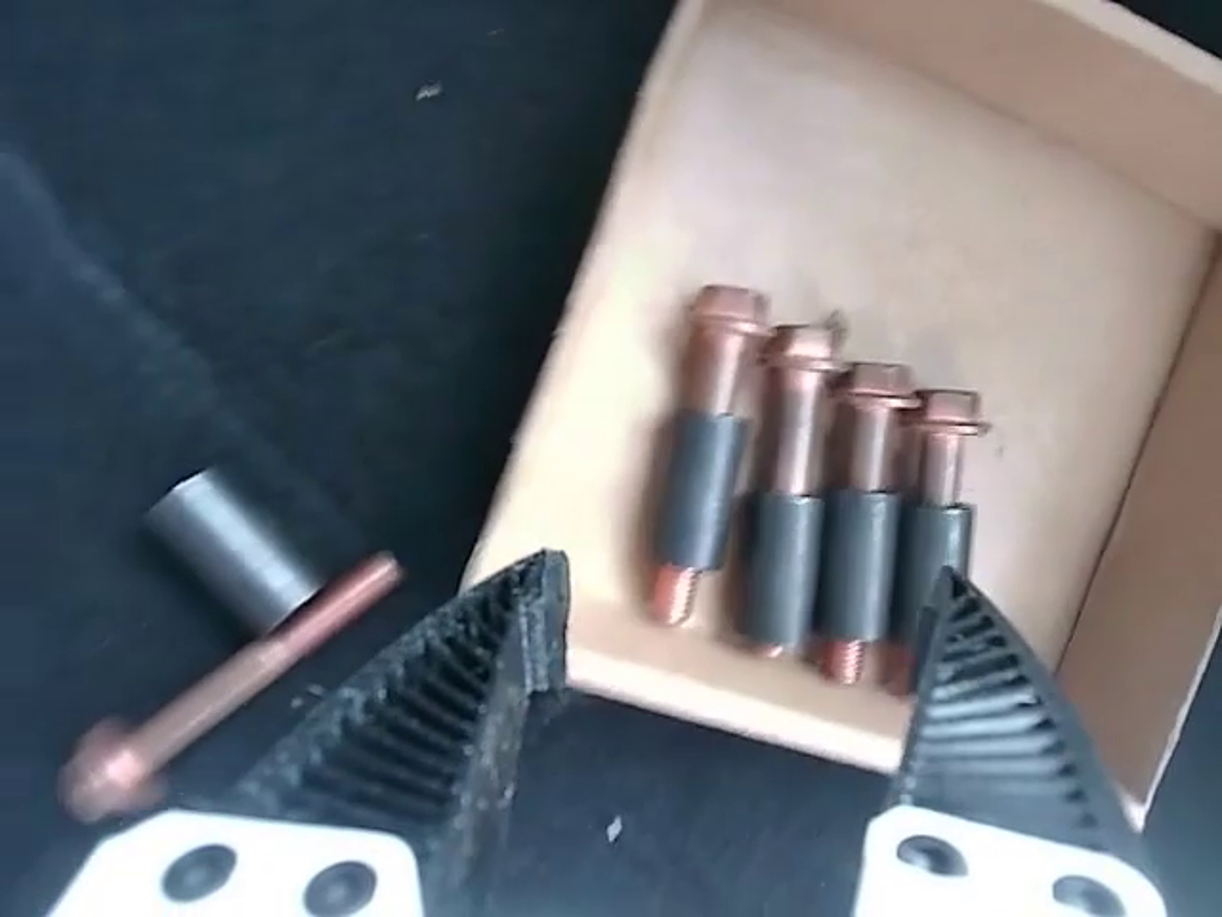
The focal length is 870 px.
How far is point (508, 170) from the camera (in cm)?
20.8
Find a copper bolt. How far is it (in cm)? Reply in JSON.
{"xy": [107, 778], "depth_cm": 18.8}
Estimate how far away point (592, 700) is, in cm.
21.9
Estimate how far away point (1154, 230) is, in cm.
23.4
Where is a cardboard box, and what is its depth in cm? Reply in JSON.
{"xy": [978, 176], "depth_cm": 22.5}
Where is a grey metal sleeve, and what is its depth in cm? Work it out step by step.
Location: (711, 440)
Edges: (685, 566), (713, 415)
Span in the image = sqrt((713 - 685)^2 + (566 - 415)^2) = 154 px
Real span ≈ 3.6 cm
Distance from the camera = focal length * real span / span in the image = 870 * 3.6 / 154 = 20.3 cm
